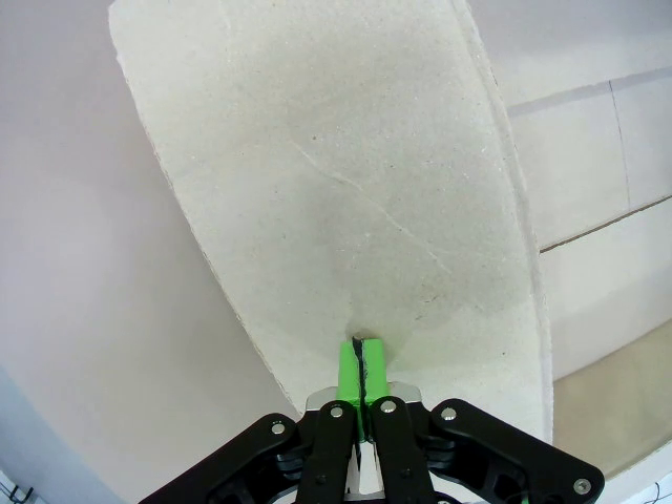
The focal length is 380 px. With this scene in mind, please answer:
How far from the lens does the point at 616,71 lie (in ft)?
0.578

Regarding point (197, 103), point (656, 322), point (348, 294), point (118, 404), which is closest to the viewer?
point (197, 103)

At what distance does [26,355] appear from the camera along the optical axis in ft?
0.930

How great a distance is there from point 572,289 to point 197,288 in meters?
0.262

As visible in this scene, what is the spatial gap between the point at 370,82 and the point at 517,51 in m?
0.138

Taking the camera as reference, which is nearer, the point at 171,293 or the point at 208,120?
the point at 208,120

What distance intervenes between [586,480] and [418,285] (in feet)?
0.271

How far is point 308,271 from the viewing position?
0.419 feet

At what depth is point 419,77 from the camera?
10.1 cm

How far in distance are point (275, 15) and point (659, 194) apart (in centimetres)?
28.4

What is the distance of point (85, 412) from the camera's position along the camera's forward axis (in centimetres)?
30.7

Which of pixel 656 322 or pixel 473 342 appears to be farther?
pixel 656 322

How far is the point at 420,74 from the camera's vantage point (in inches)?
3.96

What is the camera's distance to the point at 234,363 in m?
0.269

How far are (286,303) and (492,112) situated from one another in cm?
9.4

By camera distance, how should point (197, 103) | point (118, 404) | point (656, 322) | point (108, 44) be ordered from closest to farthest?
point (197, 103), point (108, 44), point (656, 322), point (118, 404)

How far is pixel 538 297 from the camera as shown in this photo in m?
0.128

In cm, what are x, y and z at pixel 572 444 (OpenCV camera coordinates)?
(17.1, 13.5, 21.1)

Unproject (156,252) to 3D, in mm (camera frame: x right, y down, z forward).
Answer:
(-118, -3, 236)

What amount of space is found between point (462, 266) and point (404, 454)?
67mm

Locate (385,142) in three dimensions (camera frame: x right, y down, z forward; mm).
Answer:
(16, -34, 110)

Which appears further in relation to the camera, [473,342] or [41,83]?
[41,83]

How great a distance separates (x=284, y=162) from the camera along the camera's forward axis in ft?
0.374
